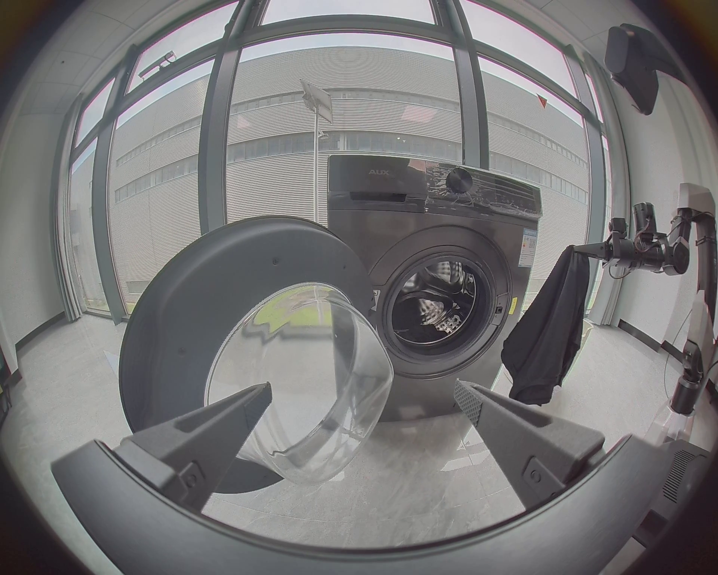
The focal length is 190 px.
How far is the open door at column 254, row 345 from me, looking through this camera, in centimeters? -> 20.6 centimeters.
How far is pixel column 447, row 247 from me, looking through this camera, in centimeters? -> 44.3 centimeters.
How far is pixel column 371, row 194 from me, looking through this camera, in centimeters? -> 39.0 centimeters.
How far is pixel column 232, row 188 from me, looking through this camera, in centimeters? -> 94.8 centimeters.
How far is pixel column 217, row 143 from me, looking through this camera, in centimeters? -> 79.1 centimeters.
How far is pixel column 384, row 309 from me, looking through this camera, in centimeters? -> 48.6 centimeters.
